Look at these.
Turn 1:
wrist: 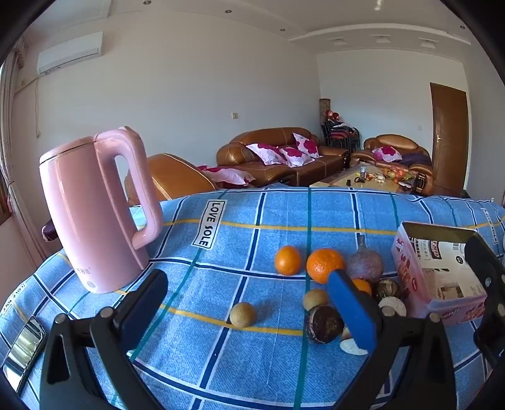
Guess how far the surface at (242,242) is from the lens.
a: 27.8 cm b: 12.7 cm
a
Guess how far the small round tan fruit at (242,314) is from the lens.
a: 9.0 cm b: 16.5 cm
b
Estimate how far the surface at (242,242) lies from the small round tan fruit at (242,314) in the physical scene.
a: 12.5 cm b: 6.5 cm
a
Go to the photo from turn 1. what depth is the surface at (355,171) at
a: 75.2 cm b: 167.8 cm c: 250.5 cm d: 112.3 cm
b
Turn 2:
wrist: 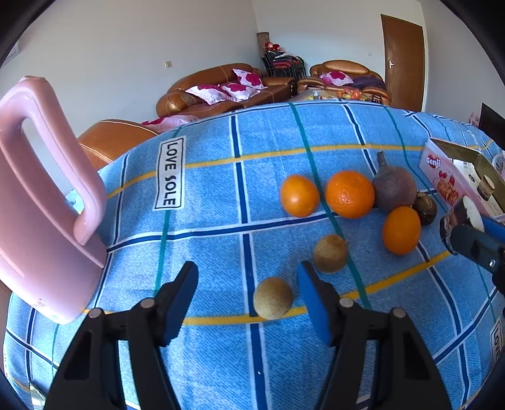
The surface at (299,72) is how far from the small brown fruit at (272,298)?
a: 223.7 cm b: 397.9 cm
b
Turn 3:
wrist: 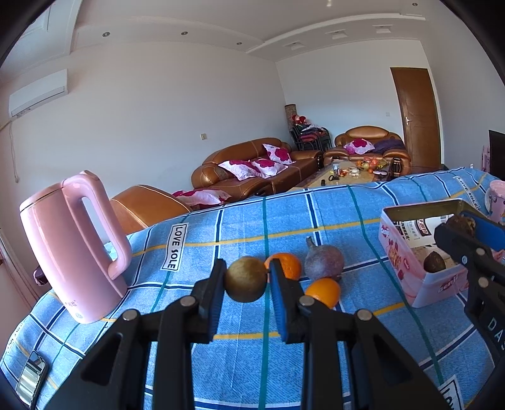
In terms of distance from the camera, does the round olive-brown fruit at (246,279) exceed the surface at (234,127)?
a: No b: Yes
a
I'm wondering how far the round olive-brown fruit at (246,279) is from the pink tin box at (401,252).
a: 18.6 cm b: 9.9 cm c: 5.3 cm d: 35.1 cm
a
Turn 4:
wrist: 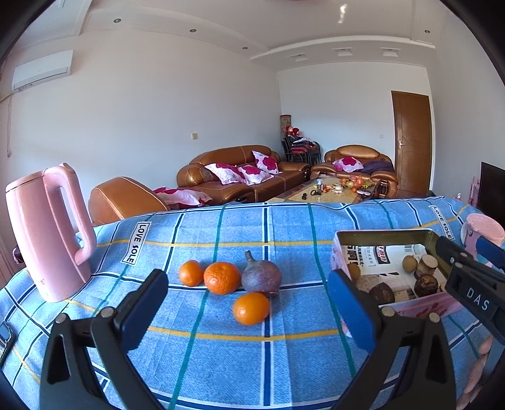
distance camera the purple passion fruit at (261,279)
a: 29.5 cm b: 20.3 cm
b
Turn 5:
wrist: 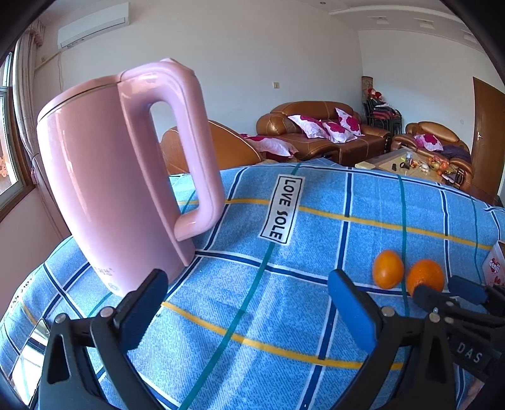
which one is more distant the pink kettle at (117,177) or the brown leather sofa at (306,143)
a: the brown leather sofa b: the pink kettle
a
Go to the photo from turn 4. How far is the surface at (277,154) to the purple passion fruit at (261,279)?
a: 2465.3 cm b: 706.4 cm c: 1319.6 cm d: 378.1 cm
d
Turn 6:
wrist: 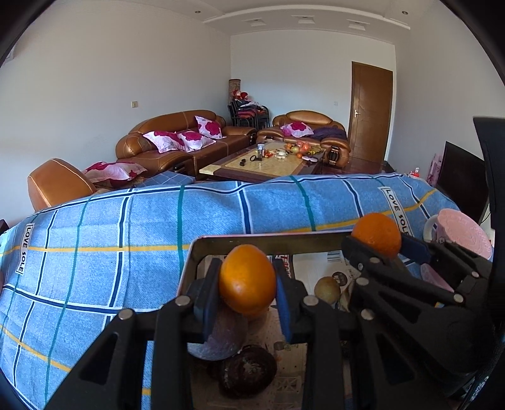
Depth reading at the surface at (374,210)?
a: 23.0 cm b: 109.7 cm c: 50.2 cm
a
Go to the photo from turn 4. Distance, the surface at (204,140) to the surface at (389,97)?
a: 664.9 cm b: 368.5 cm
b
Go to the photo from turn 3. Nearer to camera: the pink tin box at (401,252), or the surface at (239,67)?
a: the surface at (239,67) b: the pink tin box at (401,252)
b
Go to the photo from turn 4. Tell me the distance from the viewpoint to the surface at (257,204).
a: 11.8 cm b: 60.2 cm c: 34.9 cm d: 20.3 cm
c
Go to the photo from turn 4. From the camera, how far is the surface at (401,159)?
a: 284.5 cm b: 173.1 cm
a
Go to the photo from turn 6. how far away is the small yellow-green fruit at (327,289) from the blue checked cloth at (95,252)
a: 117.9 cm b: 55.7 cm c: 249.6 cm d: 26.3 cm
d
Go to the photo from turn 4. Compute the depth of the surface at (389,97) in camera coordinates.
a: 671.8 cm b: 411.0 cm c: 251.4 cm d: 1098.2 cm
c
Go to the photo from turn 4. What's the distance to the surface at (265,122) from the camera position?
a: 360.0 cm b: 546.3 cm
a
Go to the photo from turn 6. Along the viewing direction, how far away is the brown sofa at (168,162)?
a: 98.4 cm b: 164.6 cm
b
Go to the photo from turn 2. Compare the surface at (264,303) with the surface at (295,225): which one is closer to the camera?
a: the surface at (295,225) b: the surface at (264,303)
b
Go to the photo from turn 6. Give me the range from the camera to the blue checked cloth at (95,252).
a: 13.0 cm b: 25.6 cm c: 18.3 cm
c
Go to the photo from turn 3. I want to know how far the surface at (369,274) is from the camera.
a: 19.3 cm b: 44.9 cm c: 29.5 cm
a
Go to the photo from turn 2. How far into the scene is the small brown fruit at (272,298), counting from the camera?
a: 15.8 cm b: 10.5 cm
b
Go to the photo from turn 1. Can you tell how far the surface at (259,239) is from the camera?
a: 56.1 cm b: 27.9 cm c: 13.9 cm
b
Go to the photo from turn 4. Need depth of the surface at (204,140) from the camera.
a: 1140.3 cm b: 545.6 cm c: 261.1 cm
c
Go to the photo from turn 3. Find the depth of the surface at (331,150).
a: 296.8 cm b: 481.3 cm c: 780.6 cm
a
